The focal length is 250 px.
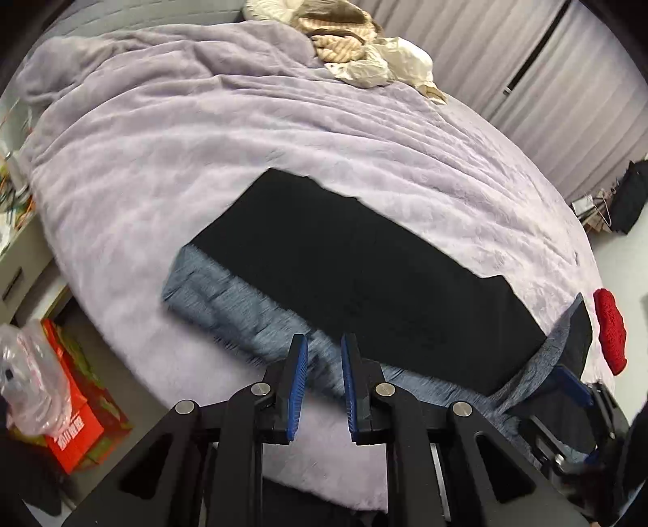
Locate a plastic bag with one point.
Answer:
(28, 373)

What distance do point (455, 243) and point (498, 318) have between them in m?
0.102

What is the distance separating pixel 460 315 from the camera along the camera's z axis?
0.661 ft

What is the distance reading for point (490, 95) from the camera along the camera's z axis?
1.088 metres

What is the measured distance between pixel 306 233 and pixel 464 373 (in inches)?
6.77

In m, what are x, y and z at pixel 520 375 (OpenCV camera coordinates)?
(0.201, 0.103, 0.181)

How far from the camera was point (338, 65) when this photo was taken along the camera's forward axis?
48.2 centimetres

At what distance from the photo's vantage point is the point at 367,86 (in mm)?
506

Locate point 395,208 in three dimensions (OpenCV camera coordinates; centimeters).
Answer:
(7.9, -7.4, 26.1)

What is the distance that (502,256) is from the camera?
0.971ft

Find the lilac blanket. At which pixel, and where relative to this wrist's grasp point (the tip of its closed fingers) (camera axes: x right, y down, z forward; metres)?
(203,122), offset (-0.143, -0.216, 0.100)

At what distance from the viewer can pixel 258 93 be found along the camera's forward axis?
0.306m

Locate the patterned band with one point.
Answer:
(243, 308)

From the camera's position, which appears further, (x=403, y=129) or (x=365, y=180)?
(x=403, y=129)

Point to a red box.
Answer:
(72, 428)

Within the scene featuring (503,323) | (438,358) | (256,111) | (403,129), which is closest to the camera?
(438,358)

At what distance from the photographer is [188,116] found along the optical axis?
226 millimetres

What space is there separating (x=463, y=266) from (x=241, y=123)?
0.306 metres

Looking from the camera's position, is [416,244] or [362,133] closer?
[416,244]

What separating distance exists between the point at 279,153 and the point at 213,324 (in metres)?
0.192

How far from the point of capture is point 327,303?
0.166 metres
